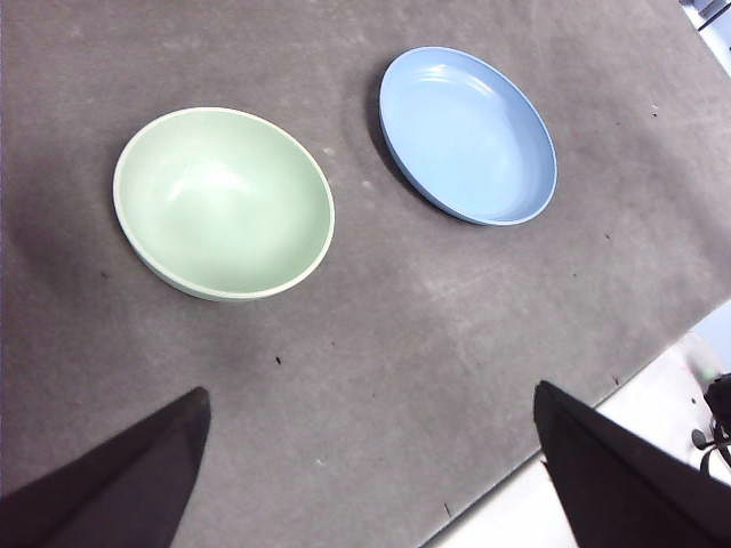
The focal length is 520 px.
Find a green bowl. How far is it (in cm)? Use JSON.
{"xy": [224, 208], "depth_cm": 37.7}
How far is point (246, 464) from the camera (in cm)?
32.6
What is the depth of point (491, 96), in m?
0.558
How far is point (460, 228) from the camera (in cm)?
48.2
